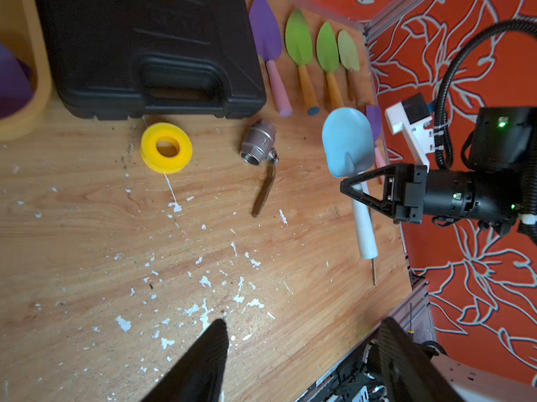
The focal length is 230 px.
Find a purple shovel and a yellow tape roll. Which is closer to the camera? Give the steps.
Purple shovel: at (269, 43), depth ~ 43.1 cm
Yellow tape roll: at (166, 147), depth ~ 31.4 cm
Depths: 31.4 < 43.1
Answer: yellow tape roll
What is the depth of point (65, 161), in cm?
25.6
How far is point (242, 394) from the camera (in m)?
0.348
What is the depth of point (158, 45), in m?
0.266
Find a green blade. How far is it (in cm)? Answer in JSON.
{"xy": [299, 36], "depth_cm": 48.5}
